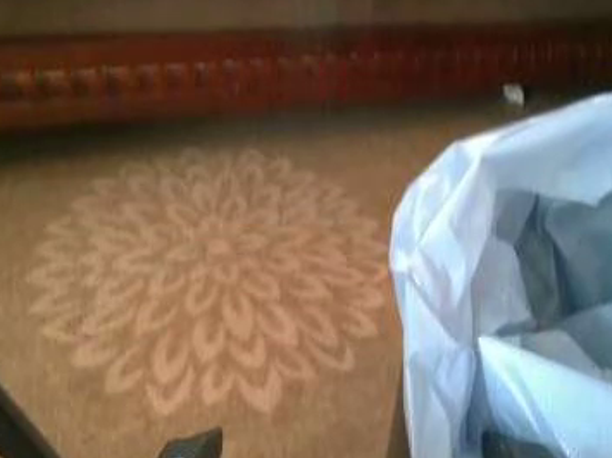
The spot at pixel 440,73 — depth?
939 mm

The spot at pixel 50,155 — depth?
859 mm

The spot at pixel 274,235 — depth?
766 mm

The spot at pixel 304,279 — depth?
702 mm

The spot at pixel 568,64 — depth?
1036 mm

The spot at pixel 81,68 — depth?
742 mm

